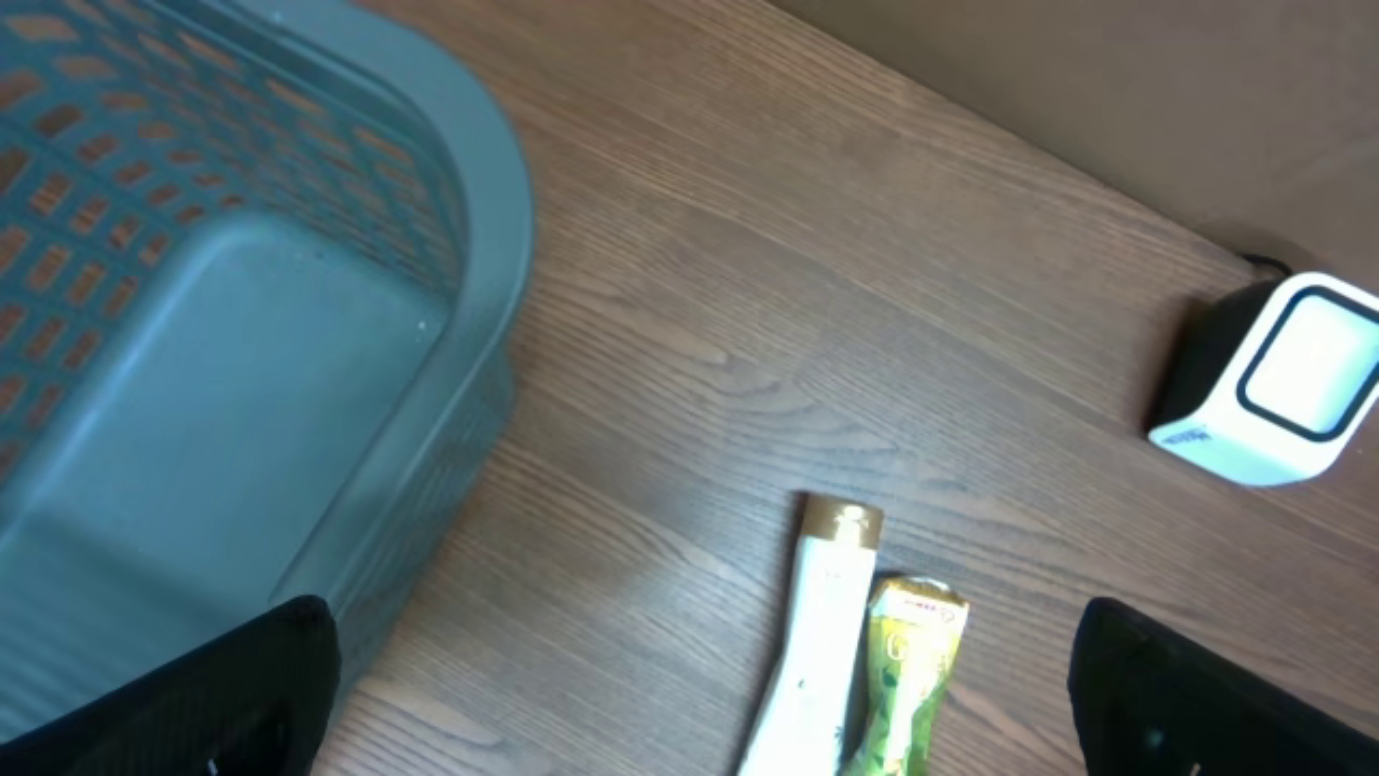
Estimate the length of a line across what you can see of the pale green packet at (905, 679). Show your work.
True size ~ 4.5 cm
Edge pixels: (867, 673), (944, 686)
Apparent size = sqrt((944 - 867)**2 + (686 - 673)**2) = 78 px
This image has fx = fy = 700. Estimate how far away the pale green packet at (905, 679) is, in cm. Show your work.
Distance from the camera = focal length * true size / apparent size = 700 * 4.5 / 78 = 40.4 cm
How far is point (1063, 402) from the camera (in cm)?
48.9
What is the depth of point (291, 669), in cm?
8.5
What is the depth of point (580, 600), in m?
0.445
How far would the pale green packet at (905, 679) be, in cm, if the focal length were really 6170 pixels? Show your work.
Distance from the camera = focal length * true size / apparent size = 6170 * 4.5 / 78 = 356.0 cm
